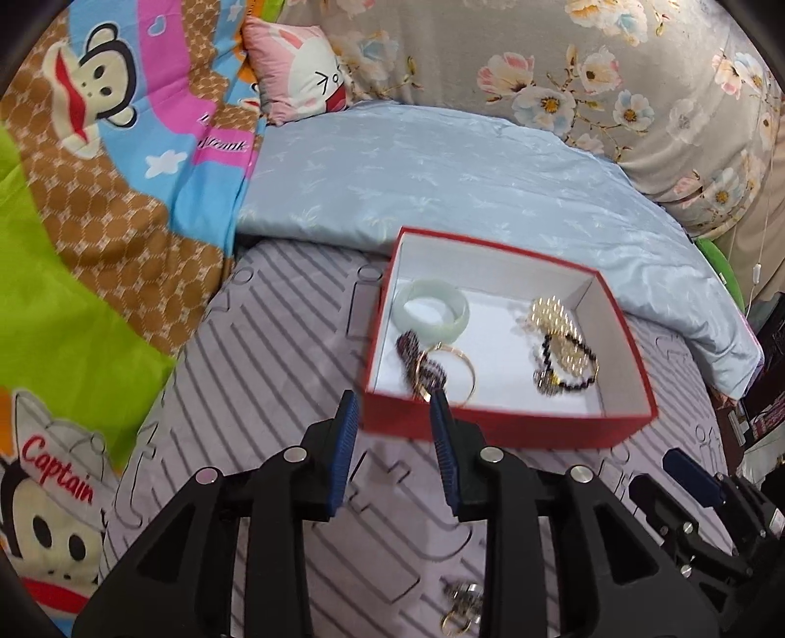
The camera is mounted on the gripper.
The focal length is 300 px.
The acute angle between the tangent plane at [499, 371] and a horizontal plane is 0°.
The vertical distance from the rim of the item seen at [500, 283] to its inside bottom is 64 millimetres.
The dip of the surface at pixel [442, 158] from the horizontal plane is 1°.
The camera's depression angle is 48°.
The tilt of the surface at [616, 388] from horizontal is 88°.
